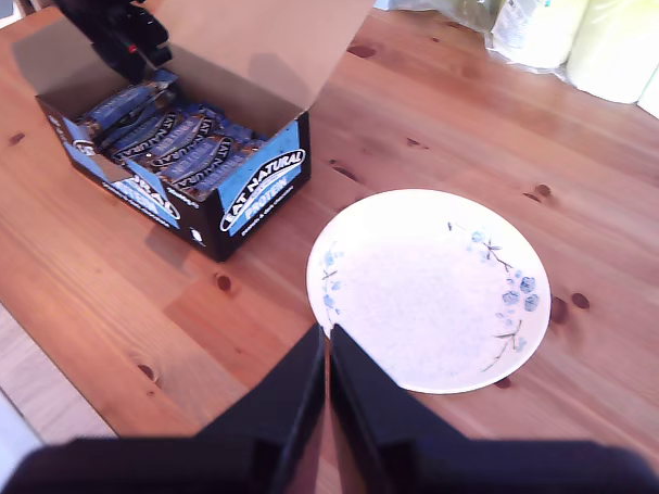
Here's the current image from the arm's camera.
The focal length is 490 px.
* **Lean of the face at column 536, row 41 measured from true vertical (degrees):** 11 degrees
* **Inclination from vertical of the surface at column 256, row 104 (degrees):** 3 degrees
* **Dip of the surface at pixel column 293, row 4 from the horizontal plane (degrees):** 32 degrees
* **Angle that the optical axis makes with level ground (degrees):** 53 degrees
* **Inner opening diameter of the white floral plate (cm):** 17.7 centimeters
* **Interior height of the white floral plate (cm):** 2.9 centimeters
